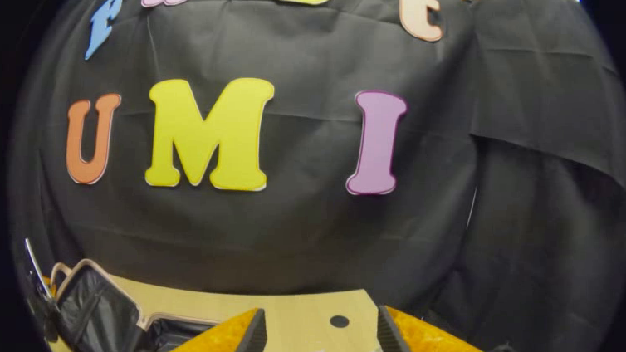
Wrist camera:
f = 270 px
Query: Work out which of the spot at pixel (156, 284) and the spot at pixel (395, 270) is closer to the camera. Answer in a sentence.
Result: The spot at pixel (156, 284) sits closer.
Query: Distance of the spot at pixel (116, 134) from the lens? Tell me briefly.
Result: Looks like 623 millimeters.
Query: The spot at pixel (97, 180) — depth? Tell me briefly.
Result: Roughly 630 millimeters from the viewpoint.
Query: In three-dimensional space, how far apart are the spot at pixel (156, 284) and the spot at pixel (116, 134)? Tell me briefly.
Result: Straight line: 539 millimeters.
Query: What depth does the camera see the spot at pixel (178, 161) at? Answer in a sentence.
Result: Its depth is about 666 millimeters.
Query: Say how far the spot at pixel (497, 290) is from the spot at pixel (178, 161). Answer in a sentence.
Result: It's about 1155 millimeters.
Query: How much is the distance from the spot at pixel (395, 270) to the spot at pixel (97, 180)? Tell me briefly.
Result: Best guess: 1035 millimeters.
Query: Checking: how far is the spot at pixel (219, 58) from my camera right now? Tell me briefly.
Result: Approximately 649 millimeters.
